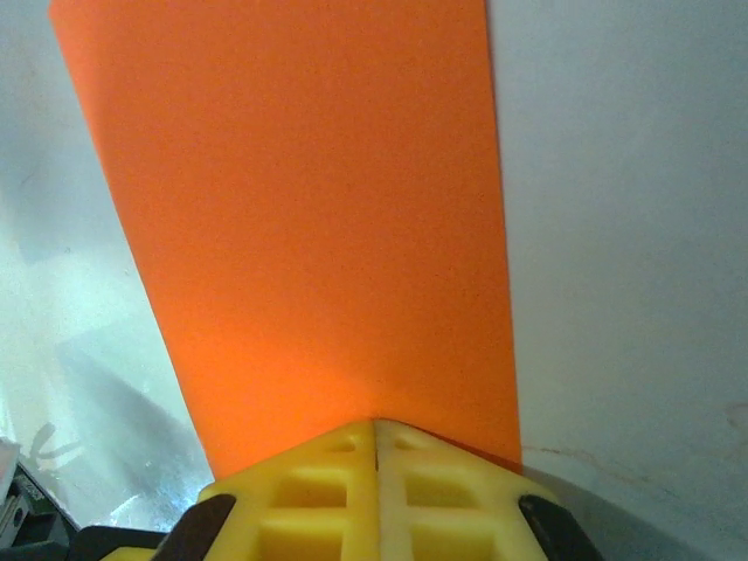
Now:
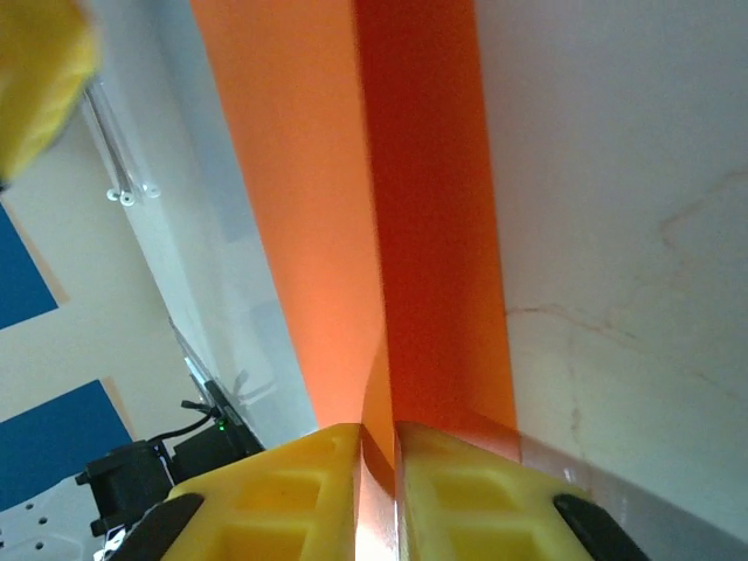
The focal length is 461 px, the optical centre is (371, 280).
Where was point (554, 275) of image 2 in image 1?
[590, 425]
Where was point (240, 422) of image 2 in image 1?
[41, 495]
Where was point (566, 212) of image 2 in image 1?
[621, 373]
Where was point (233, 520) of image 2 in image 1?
on the gripper
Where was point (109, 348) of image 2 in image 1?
out of view
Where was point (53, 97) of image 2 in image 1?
out of view
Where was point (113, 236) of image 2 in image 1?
out of view
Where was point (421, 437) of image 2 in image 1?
on the gripper
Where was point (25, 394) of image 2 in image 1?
out of view
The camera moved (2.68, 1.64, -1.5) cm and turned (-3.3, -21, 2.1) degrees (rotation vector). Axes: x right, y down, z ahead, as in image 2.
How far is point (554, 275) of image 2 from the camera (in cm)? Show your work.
Same point in image 1: (590, 425)
Lens distortion: small
Without the rotation = (590, 425) rotated by (3.3, 21, -2.1) degrees = (854, 422)
Parallax in x = 854 - 554 = 300 px
Pixels from centre = 854 - 371 = 483 px
Depth = (focal length * move right - pixels from centre * move ahead) / parallax = (461 * 2.68 - 483 * (-1.5)) / 300 = (1235.48 - (-724.5)) / 300 = 1959.98 / 300 = 6.5 cm
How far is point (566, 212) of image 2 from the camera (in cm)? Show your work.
Same point in image 1: (621, 373)
Lens distortion: small
Without the rotation = (621, 373) rotated by (3.3, 21, -2.1) degrees = (909, 357)
Parallax in x = 909 - 566 = 343 px
Pixels from centre = 909 - 371 = 538 px
Depth = (focal length * move right - pixels from centre * move ahead) / parallax = (461 * 2.68 - 538 * (-1.5)) / 343 = (1235.48 - (-807)) / 343 = 2042.48 / 343 = 6.0 cm
